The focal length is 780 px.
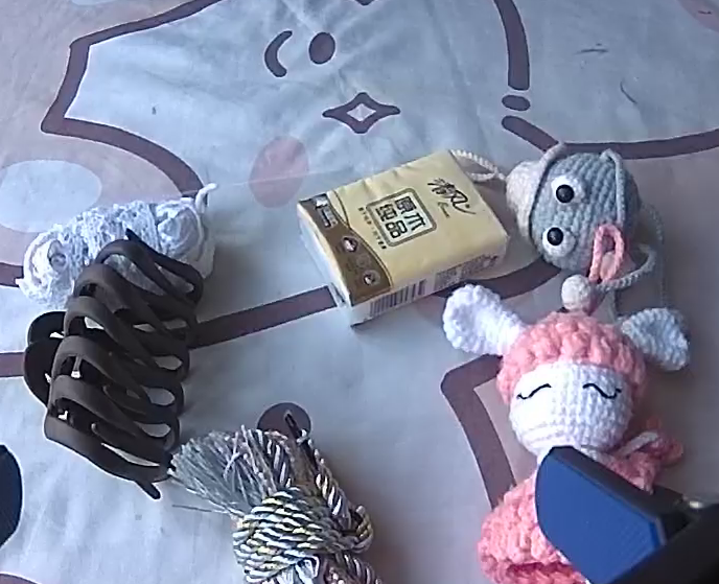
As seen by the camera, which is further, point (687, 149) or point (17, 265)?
point (687, 149)

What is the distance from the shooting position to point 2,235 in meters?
0.352

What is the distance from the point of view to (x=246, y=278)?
33.9 centimetres

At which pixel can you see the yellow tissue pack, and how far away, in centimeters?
(401, 236), 32.0 centimeters

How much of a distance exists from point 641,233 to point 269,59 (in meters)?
0.215

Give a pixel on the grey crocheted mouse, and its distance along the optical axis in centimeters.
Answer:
(574, 200), 30.7 centimeters

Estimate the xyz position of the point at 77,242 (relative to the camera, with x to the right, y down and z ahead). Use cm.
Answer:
(-11.4, -2.0, 30.2)

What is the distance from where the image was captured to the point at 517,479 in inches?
11.69

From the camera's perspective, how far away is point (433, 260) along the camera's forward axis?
31.7 centimetres

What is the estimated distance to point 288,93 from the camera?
0.394 meters

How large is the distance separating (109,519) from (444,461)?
133mm

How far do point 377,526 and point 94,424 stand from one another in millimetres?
112

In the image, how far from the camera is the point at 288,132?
1.252 feet

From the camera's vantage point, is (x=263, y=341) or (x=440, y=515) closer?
(x=440, y=515)

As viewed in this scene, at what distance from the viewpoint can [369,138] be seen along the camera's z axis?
0.379 m

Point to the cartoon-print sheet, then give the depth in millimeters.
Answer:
(490,12), 434 millimeters

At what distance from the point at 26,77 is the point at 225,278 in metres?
0.189

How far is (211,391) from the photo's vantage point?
0.314 meters

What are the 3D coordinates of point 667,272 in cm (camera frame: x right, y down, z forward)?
(14.5, -0.9, 34.7)

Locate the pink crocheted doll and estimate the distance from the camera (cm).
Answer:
(569,398), 26.6 cm
